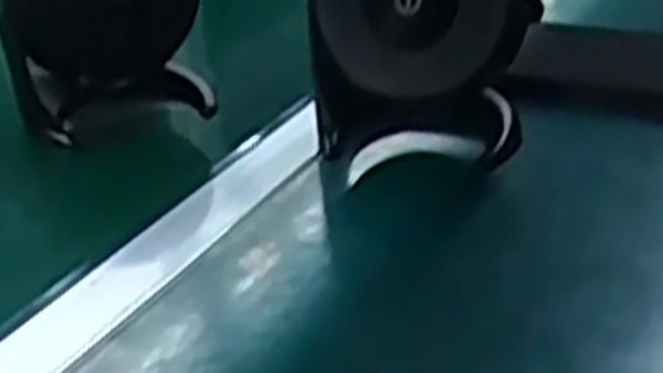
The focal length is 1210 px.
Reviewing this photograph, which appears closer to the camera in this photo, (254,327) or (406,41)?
(254,327)

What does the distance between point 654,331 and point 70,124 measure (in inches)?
15.97

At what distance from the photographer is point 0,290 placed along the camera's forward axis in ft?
1.866

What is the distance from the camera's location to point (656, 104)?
71.0 centimetres

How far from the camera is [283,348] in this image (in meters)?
0.511

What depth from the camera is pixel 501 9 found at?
651mm

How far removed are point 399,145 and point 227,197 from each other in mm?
112

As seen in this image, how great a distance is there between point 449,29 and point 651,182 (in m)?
0.134

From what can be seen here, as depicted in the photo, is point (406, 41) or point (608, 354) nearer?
point (608, 354)

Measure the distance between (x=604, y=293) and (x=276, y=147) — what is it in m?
0.247

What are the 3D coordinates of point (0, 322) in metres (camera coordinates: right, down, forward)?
(-0.148, 0.061, 0.552)

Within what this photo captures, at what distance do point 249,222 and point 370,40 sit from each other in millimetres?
120

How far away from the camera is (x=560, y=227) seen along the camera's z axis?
1.970ft

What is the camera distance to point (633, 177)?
2.081 feet

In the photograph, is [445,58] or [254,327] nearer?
[254,327]

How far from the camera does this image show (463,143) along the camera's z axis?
2.295 ft

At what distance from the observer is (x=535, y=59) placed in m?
0.751

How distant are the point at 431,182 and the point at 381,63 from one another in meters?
0.073

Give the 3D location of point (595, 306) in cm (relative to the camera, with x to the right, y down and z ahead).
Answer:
(11.6, 5.2, 52.5)

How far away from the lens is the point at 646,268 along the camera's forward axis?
0.554 m

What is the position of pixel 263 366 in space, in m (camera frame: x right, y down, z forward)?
(-0.028, 0.074, 0.500)
